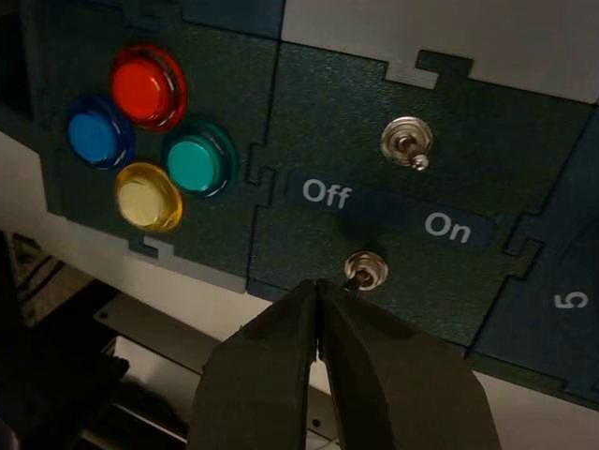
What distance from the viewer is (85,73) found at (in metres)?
0.161

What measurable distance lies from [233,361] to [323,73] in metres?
0.100

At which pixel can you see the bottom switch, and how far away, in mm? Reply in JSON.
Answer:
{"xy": [369, 268], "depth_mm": 157}

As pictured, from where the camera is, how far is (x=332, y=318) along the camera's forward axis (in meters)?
0.110

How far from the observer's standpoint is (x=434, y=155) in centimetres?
13.7

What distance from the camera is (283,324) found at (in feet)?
0.323

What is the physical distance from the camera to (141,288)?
1.048ft

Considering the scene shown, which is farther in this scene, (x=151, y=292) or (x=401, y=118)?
(x=151, y=292)

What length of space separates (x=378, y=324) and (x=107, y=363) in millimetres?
370

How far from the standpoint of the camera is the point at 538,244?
13.9 centimetres

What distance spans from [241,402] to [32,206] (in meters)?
0.321

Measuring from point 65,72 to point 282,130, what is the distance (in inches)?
3.80

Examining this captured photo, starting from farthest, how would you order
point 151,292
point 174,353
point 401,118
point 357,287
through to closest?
point 174,353 > point 151,292 > point 357,287 > point 401,118

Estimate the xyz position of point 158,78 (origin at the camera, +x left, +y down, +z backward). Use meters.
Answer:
(0.052, -0.054, -0.146)

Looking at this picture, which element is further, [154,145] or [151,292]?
[151,292]

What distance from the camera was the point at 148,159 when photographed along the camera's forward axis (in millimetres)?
169

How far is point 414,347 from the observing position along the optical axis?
0.277 feet

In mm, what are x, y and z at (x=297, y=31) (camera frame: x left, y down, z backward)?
(1, -65, -133)
